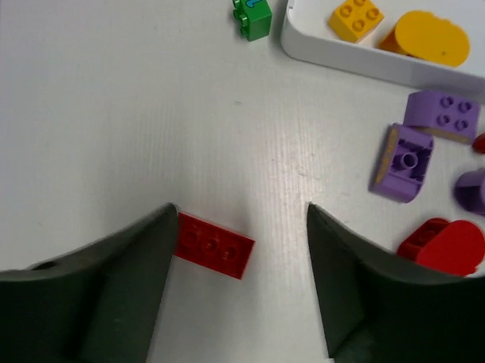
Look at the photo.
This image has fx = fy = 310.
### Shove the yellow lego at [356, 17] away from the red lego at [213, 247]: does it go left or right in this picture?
right

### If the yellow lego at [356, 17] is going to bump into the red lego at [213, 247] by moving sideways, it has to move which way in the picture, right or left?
left

